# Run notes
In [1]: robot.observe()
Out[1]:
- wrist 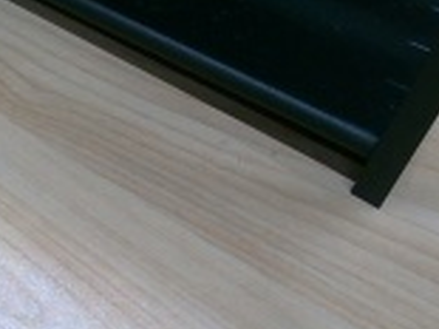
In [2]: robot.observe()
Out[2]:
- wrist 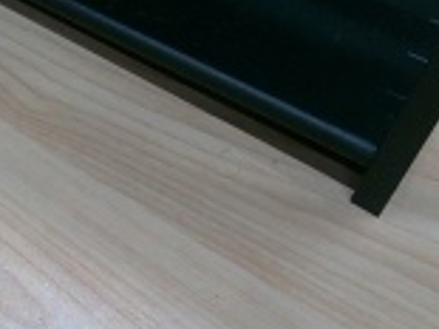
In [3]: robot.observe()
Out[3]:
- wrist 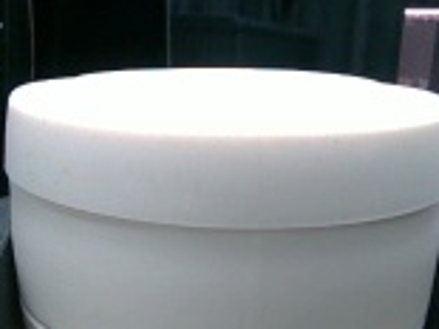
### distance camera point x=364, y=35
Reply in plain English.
The camera depth at point x=364, y=35 is 227.2 cm.

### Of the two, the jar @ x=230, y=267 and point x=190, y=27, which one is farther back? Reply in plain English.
Of the two, the jar @ x=230, y=267 and point x=190, y=27, the farther is point x=190, y=27.

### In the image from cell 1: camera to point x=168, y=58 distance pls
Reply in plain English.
Looking through the camera, point x=168, y=58 is about 27.8 cm away.

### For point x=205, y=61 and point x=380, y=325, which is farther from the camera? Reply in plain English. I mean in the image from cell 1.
Of the pair point x=205, y=61 and point x=380, y=325, the one farther out is point x=205, y=61.

